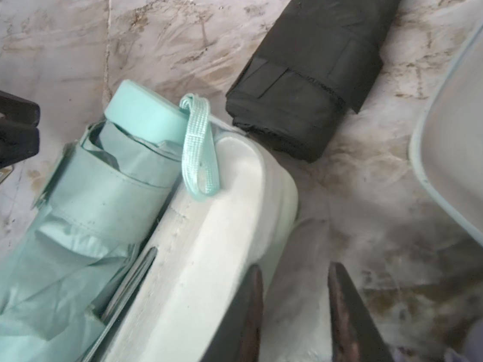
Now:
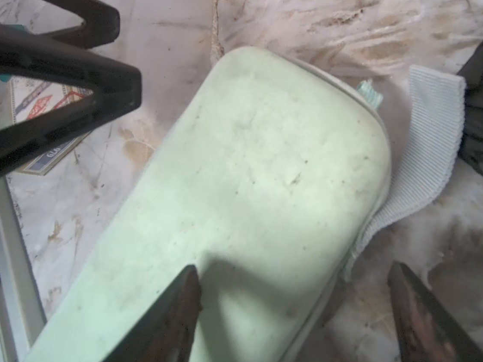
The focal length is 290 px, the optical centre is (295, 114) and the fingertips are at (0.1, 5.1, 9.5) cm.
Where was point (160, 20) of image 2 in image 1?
[63, 78]
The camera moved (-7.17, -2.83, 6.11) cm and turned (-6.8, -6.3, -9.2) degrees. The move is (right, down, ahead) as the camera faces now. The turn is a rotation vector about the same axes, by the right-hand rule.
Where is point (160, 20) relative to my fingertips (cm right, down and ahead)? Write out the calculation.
Same point in image 1: (63, 78)
Lens distortion: small
Corrected for the turn = (63, 78) rotated by (6.8, 6.3, 9.2) degrees = (116, 14)
Shift in x = 116 - 160 = -44 px
Pixels from centre = 116 - 295 = -179 px
Depth = (focal length × move right - pixels from centre × move ahead) / shift = (290 × (-7.17) - (-179) × 6.11) / (-44) = (-2079.3 - (-1093.69)) / (-44) = -985.61 / (-44) = 22.4 cm
Right of the camera ≈ -10.5 cm
Down from the camera ≈ -6.8 cm
From the fingertips = (right, down, depth) - fingertips = (-10.5, -6.8, 22.4) - (0.1, 5.1, 9.5) = (-10.6, -11.9, 12.9) cm
Would the fingertips close on that exact spot? no
